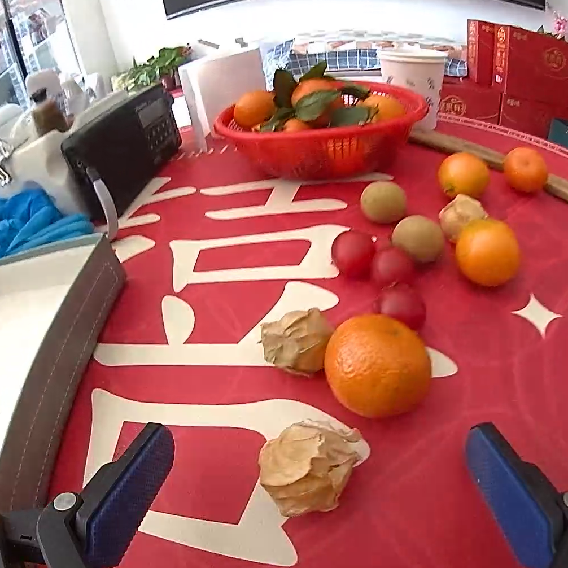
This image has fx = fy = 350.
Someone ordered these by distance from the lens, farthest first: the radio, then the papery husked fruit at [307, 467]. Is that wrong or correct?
correct
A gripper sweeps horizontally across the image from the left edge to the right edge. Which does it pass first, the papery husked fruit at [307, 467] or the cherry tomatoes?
the papery husked fruit
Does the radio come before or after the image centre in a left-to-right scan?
before
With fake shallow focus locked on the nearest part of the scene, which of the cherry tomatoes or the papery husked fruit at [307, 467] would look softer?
the cherry tomatoes
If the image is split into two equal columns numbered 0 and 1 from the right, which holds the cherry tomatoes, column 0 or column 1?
column 0
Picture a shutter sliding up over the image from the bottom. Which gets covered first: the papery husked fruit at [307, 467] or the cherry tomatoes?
the papery husked fruit
